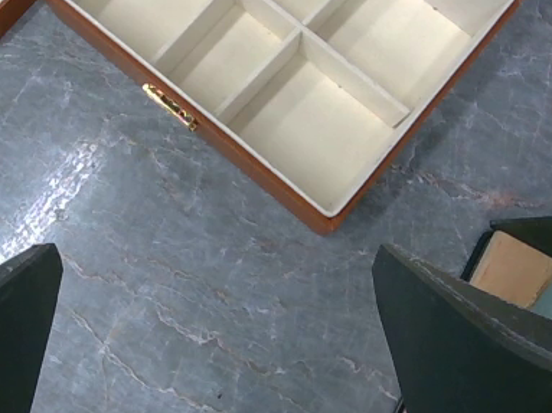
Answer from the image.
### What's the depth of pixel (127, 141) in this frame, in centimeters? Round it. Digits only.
36

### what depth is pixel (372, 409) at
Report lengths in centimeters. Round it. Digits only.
36

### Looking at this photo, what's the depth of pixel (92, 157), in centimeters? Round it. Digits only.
36

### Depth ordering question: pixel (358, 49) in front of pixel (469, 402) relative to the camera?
No

